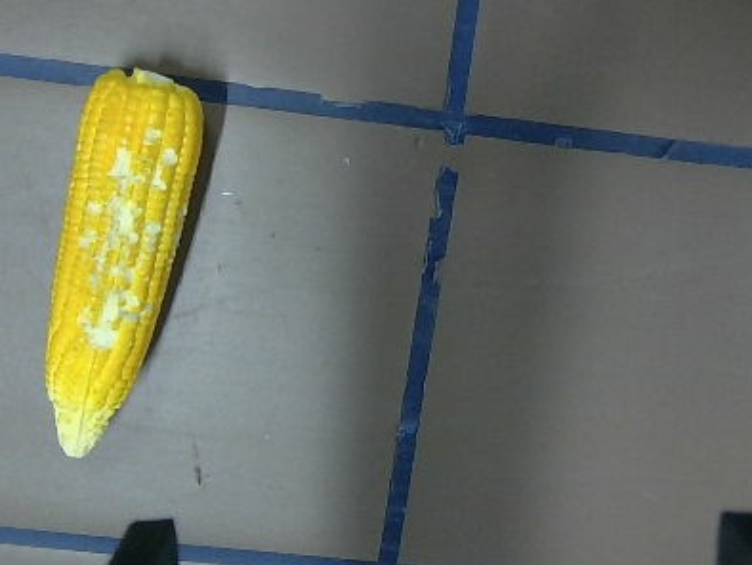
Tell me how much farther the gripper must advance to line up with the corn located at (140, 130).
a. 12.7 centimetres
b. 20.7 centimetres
b
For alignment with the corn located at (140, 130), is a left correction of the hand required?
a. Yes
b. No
a
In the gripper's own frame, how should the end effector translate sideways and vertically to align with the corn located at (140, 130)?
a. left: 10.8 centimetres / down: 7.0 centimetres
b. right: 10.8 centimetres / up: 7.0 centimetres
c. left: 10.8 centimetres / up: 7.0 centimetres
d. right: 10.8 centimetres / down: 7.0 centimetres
c
